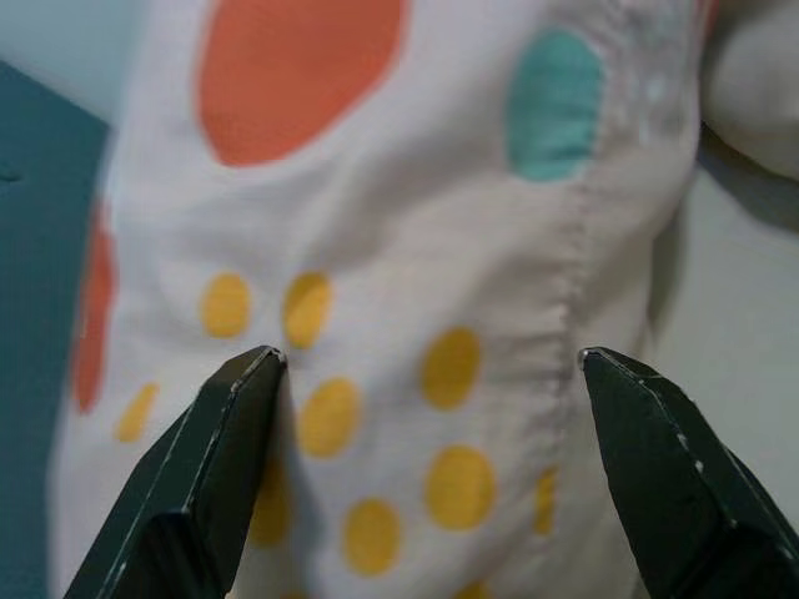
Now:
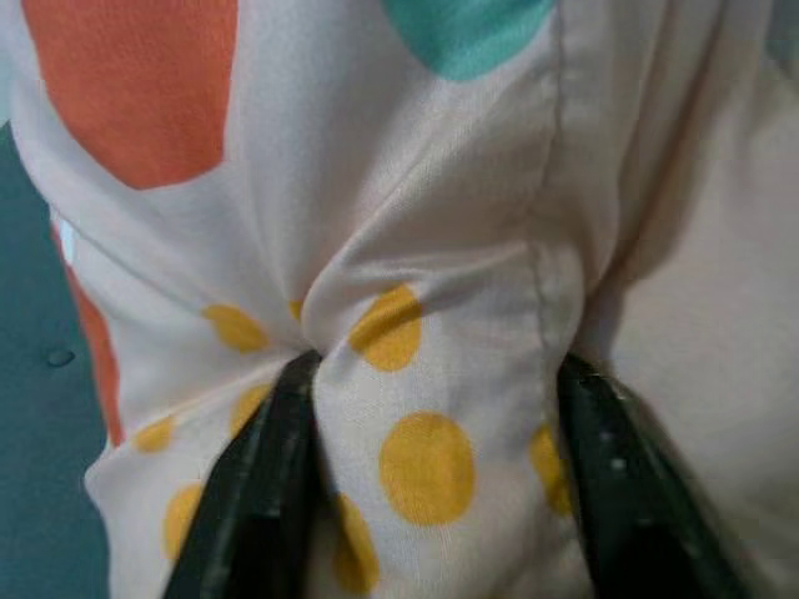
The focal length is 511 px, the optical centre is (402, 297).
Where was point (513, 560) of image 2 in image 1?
out of view
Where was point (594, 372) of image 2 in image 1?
on the gripper
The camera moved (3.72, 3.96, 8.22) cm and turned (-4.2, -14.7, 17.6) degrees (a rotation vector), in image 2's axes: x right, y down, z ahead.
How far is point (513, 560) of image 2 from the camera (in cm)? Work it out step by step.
Match in image 1: out of view, so can't triangulate
Depth ≈ 7.4 cm
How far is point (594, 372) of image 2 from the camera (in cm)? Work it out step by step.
Match in image 1: it moves with the camera, so can't triangulate
Depth ≈ 9.0 cm
